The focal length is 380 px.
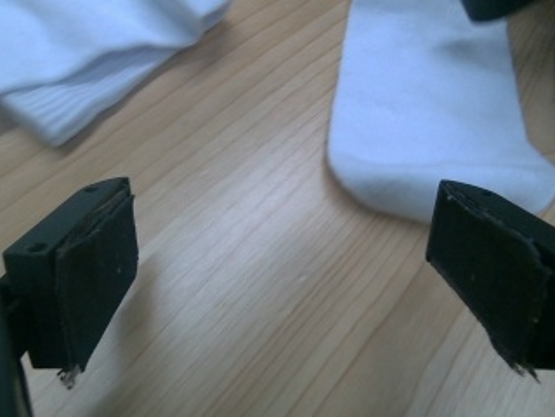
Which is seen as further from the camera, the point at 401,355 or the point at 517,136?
the point at 517,136

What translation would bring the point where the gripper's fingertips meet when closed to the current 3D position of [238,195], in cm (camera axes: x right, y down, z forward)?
(-1.8, -0.7, 2.1)

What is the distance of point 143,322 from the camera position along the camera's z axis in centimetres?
10.9

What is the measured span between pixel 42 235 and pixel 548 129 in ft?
0.657

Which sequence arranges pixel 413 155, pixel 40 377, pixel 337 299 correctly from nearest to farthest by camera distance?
pixel 40 377 → pixel 337 299 → pixel 413 155

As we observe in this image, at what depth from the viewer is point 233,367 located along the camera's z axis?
10.8 cm

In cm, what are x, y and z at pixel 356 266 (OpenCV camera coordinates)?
(2.6, 2.0, 12.8)

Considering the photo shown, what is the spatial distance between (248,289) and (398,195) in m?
0.065

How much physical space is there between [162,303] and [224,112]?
0.255 ft

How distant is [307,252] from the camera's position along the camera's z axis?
0.418ft

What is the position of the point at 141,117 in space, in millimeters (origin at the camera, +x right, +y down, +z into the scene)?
(-52, -35, 142)

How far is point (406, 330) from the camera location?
12.1cm

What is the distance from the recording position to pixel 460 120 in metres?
0.164

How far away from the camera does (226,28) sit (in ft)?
0.563

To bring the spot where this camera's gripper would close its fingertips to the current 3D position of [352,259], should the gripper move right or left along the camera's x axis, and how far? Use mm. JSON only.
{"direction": "right", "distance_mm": 21}

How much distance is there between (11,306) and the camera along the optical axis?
6.2 cm

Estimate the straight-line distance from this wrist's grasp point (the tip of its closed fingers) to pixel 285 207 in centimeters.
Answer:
2.2

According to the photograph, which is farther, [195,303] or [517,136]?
[517,136]

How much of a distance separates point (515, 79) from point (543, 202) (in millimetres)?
73

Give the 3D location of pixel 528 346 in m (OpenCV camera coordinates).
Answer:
(0.046, 0.025, 0.071)

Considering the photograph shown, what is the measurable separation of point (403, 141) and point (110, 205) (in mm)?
116

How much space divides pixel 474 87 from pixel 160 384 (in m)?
0.179

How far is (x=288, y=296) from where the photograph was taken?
119 millimetres

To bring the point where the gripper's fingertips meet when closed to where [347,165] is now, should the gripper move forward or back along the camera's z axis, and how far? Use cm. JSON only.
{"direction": "forward", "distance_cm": 3.2}

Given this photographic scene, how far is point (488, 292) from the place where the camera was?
8.0 cm

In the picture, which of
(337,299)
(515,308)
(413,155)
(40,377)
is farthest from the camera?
(413,155)
